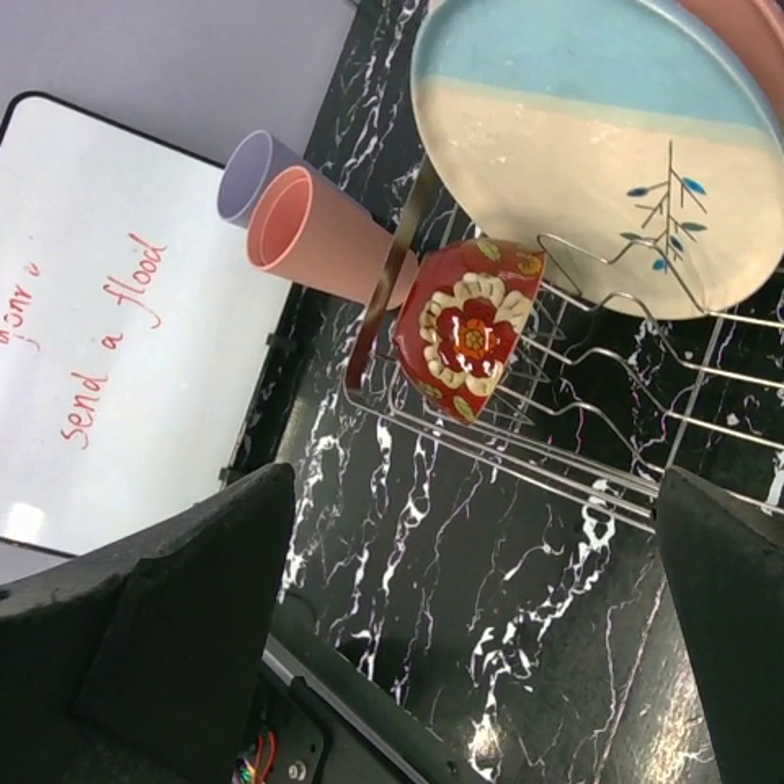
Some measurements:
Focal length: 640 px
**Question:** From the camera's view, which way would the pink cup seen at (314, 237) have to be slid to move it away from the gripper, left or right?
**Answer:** Left

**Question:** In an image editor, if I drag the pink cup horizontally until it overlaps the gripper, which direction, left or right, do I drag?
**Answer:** Right

